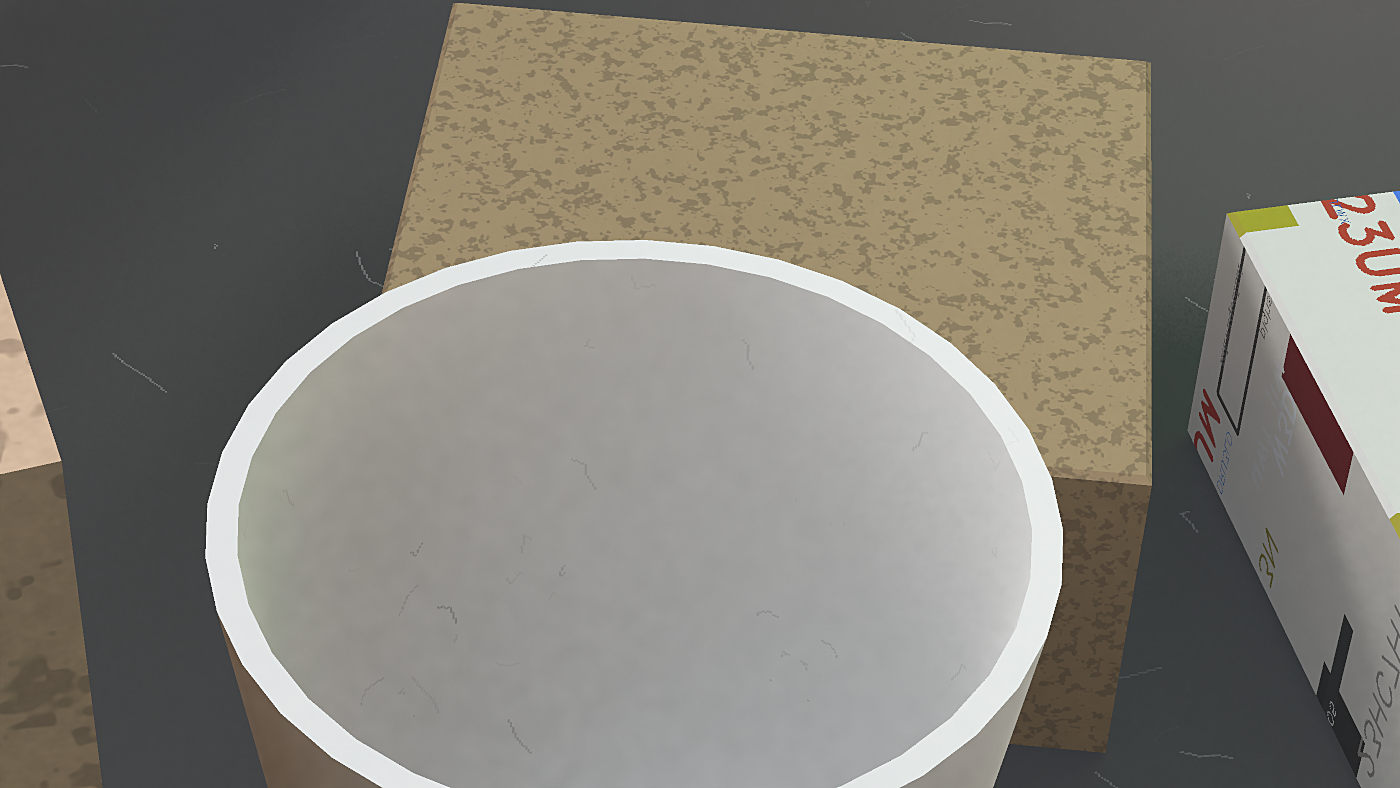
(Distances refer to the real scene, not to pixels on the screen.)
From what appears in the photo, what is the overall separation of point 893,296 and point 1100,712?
0.058m

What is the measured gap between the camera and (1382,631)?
42.1 cm

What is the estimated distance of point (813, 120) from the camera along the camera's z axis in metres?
0.452

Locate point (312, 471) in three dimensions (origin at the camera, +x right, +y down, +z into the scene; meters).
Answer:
(-0.039, 0.008, 0.353)

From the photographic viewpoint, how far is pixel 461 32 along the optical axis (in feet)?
1.519

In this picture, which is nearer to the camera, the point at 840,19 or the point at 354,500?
the point at 354,500

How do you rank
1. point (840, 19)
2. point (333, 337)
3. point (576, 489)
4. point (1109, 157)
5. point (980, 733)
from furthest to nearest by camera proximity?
point (840, 19)
point (1109, 157)
point (576, 489)
point (333, 337)
point (980, 733)

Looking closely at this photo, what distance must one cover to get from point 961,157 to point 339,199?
10.9 centimetres

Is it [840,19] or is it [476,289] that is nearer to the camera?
[476,289]

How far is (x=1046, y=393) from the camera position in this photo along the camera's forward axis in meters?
0.415

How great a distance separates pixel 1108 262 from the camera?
43.3cm

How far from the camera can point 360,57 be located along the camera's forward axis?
0.538 m

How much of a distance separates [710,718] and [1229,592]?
0.309 feet

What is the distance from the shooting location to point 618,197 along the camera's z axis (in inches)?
17.29

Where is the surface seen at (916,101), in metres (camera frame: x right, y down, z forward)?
(0.028, -0.038, 0.456)

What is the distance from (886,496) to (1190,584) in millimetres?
106

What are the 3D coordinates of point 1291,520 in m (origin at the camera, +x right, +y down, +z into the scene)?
(0.076, 0.016, 0.446)

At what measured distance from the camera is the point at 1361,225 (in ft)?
1.485

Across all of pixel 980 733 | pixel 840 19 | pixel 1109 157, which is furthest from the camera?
pixel 840 19

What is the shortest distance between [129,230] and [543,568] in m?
0.145

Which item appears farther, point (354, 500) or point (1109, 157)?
point (1109, 157)

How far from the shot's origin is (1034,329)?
0.423 meters
